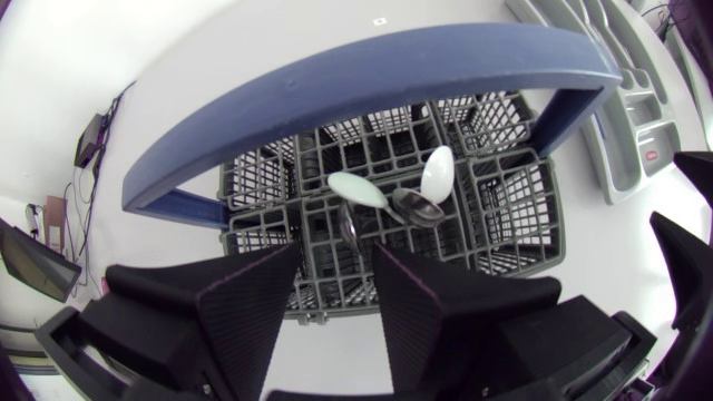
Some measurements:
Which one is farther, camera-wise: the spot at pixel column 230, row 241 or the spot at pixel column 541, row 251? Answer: The spot at pixel column 230, row 241, by depth.
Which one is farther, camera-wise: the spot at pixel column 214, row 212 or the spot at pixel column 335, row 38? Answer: The spot at pixel column 335, row 38, by depth.
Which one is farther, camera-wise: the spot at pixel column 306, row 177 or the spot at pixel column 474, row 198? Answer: The spot at pixel column 306, row 177, by depth.
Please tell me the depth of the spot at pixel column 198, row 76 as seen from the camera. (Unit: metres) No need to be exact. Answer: I'd estimate 0.40 m.
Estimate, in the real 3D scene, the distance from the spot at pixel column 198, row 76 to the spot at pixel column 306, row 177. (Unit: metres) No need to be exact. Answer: Estimated: 0.42 m.
